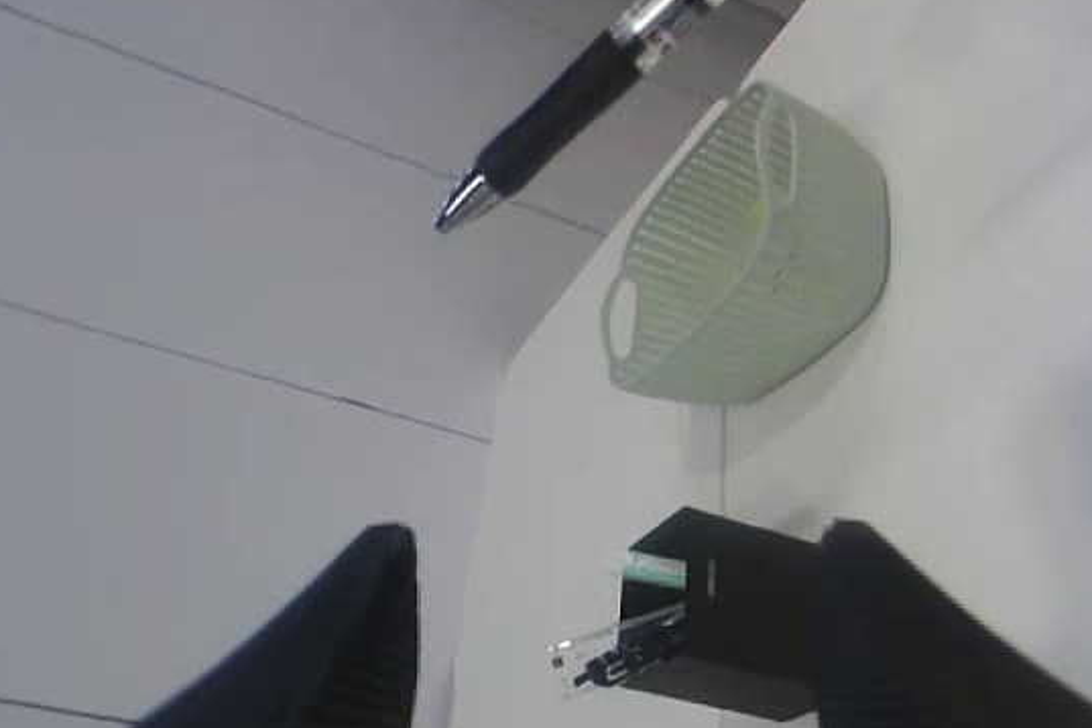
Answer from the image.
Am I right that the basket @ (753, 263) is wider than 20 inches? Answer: no
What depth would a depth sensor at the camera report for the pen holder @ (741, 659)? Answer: around 19 inches
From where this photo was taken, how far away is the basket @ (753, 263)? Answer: around 21 inches
